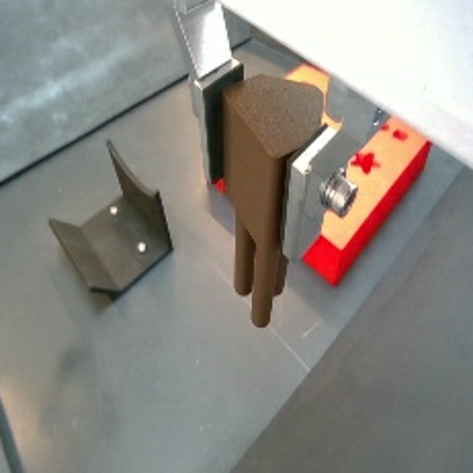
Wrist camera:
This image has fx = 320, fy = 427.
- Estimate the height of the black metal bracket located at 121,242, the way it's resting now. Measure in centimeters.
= 5.9
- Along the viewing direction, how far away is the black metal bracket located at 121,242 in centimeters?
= 41.9
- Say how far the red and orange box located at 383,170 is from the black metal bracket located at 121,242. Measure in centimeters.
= 34.0
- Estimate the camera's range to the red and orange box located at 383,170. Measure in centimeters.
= 39.1
